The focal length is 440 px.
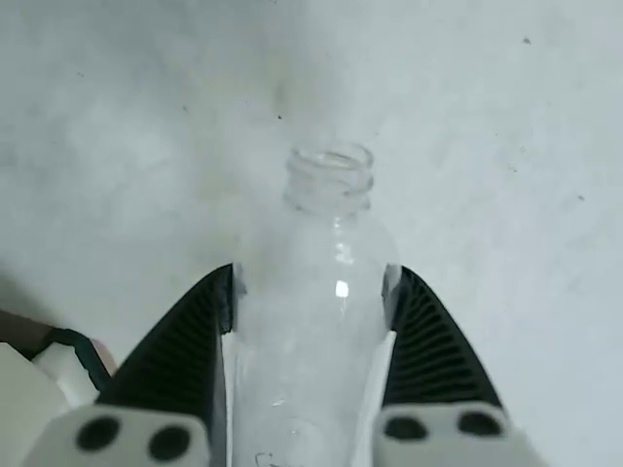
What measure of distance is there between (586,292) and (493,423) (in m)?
0.139

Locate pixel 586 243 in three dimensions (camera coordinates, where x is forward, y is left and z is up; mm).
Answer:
(177, -107, -4)

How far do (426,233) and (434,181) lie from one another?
0.022m

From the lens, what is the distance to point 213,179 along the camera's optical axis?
0.571ft

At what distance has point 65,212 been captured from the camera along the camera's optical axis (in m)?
0.183

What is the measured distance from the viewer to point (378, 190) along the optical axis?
17.2 centimetres

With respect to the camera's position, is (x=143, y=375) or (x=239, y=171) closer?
(x=143, y=375)

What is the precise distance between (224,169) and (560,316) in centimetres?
15.6

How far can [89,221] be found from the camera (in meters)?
0.185

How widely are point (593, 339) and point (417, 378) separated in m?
0.145

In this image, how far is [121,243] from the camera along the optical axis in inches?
7.41

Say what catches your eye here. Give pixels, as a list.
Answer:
- bare bottle (331, 186)

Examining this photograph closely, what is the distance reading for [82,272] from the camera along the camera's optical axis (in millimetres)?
195

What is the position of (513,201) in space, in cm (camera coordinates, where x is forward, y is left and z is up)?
(17.1, -7.5, 1.2)

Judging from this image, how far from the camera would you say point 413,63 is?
0.152 m

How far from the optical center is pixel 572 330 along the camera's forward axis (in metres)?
0.195

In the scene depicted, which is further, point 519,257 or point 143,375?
point 519,257

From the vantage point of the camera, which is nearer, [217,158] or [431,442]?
[431,442]
